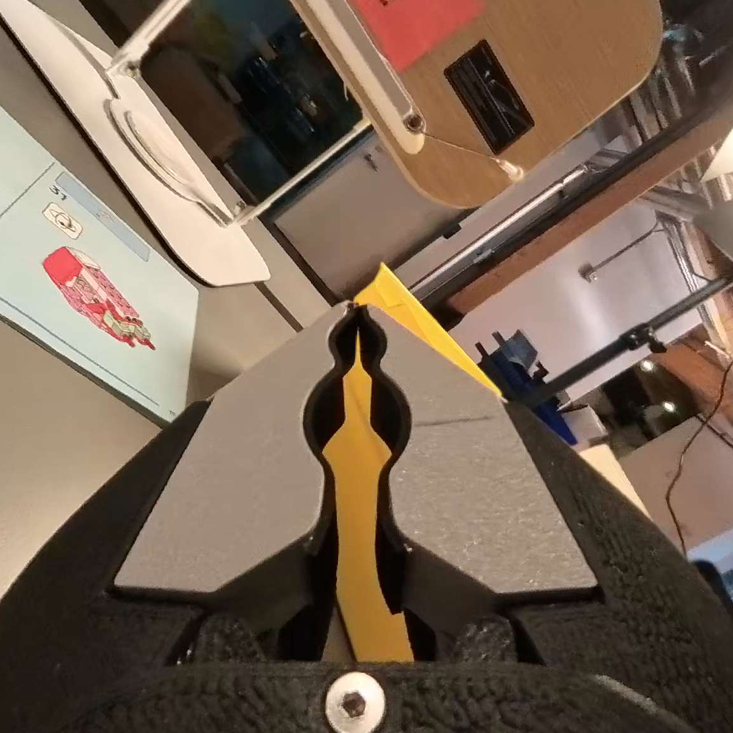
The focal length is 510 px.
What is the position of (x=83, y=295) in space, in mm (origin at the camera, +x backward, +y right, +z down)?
(-205, -116, -29)

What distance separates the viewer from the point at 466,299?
117.36 inches

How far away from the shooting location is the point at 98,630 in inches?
2.40

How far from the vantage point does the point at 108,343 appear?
201 millimetres

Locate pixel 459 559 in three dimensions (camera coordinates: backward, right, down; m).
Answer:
(-0.069, 0.012, 0.026)

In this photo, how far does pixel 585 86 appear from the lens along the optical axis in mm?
378

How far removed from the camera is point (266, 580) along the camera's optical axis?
68mm

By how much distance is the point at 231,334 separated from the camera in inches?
12.30

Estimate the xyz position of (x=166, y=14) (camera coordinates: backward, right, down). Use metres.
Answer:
(-0.359, -0.145, -0.255)

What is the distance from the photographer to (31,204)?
21.0 centimetres

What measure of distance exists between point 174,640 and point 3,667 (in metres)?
0.019

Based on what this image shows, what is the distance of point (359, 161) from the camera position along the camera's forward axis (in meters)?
3.843

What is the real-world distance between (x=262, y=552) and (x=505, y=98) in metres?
0.386

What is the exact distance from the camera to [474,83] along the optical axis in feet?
1.173
